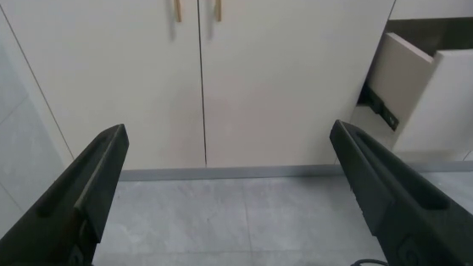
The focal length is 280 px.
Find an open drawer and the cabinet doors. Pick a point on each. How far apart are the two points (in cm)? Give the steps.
Open drawer: at (414, 81), depth ~ 55.8 cm
Cabinet doors: at (194, 64), depth ~ 66.6 cm
Difference in the image plane ~ 46.0 cm
Depth difference = 66.6 - 55.8 = 10.8 cm
Straight-line distance = sqrt(difference in the image plane**2 + depth difference**2) = sqrt(46.0**2 + 10.8**2) = 47.3 cm
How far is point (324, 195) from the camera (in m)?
0.963
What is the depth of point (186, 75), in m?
0.685
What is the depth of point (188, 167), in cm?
91.0
